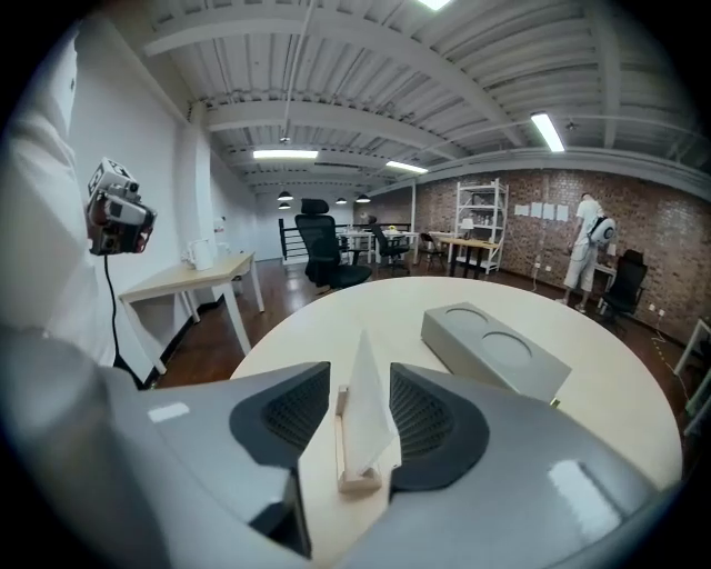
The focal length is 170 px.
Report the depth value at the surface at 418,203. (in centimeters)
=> About 524.0 cm
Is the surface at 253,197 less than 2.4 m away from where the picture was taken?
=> Nope
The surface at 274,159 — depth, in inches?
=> About 139.8 in
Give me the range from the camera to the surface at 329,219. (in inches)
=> About 68.5 in
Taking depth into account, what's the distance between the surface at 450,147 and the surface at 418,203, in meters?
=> About 2.386 m
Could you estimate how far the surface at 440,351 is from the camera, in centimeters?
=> About 26.1 cm
